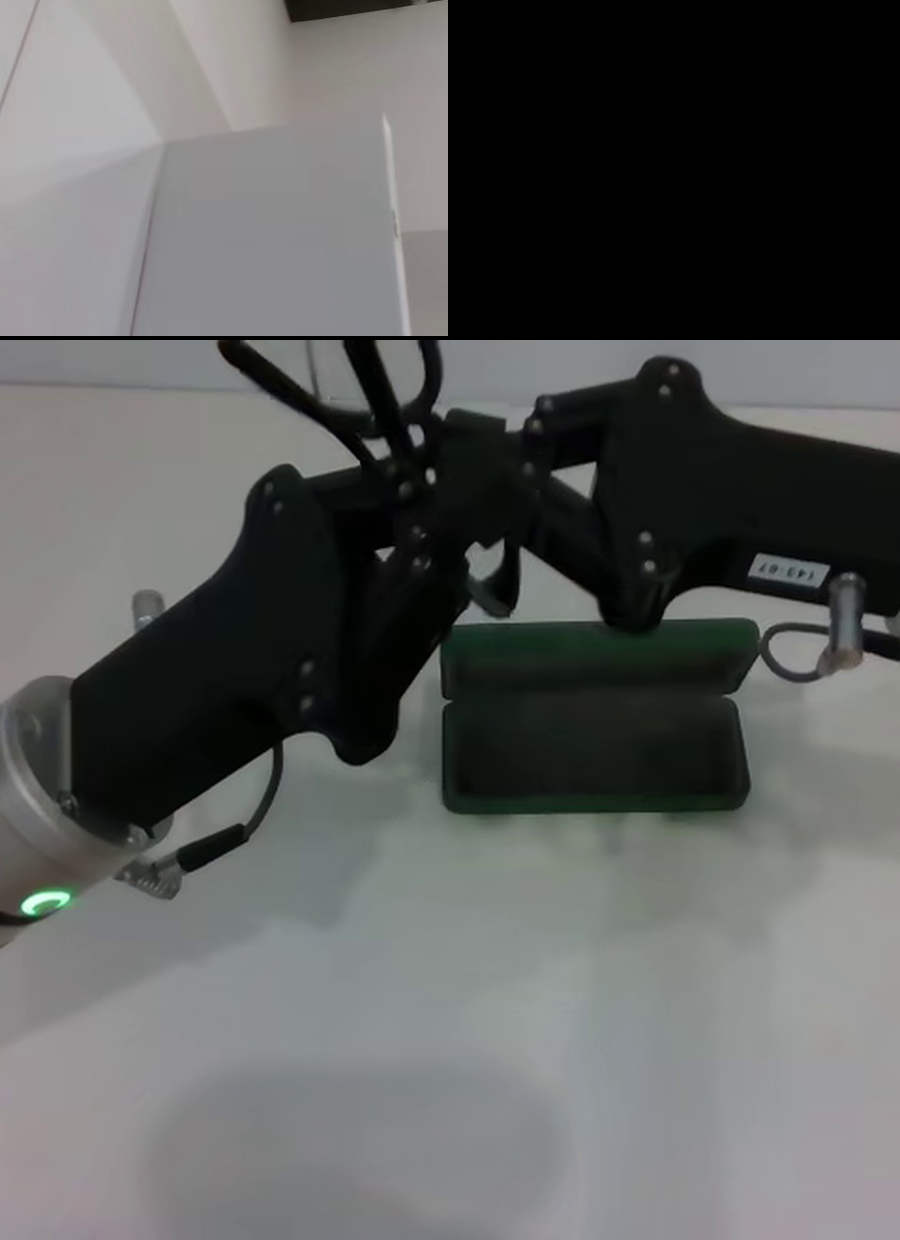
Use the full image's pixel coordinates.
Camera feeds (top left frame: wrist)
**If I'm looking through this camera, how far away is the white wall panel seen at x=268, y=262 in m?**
0.97 m

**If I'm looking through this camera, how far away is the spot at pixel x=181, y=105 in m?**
1.31 m

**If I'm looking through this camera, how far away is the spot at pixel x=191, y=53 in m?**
1.42 m

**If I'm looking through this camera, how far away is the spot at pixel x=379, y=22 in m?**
2.66 m

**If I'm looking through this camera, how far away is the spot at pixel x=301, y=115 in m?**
2.53 m

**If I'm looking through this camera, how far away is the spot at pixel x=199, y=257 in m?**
1.02 m

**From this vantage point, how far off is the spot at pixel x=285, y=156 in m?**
1.09 m

